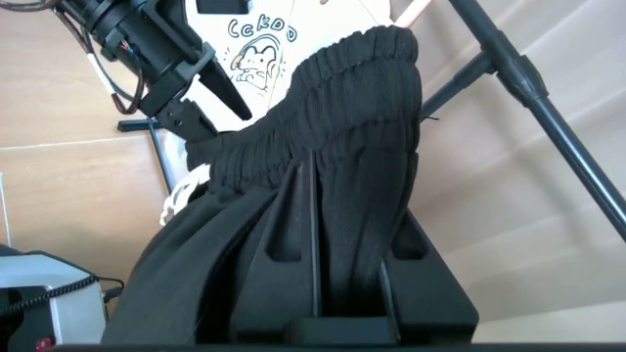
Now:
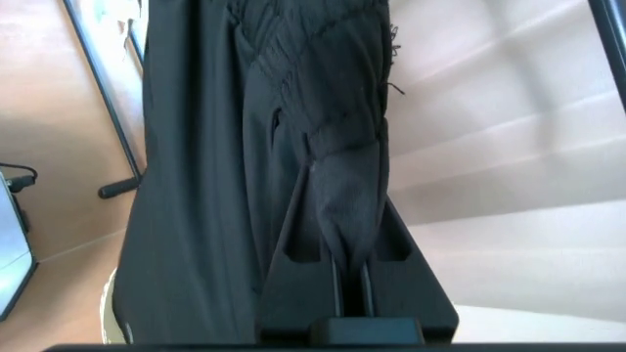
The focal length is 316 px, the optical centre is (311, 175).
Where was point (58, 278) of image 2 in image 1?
out of view
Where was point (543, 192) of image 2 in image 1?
[590, 286]
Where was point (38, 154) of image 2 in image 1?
[121, 267]
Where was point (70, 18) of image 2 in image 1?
[156, 152]
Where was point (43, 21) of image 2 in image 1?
[137, 157]
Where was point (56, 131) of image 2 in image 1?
[137, 245]
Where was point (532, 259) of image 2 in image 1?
out of view
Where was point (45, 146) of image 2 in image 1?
[127, 259]
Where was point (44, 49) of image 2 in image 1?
[135, 179]
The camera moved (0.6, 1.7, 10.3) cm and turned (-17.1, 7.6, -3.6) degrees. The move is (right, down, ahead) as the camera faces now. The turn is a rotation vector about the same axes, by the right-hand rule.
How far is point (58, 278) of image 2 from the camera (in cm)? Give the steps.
Same point in image 1: out of view, so can't triangulate
Depth ≈ 92.0 cm
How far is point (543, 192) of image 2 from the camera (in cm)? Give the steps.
Same point in image 1: (590, 286)
Lens distortion: too large to triangulate
Depth ≈ 50.8 cm
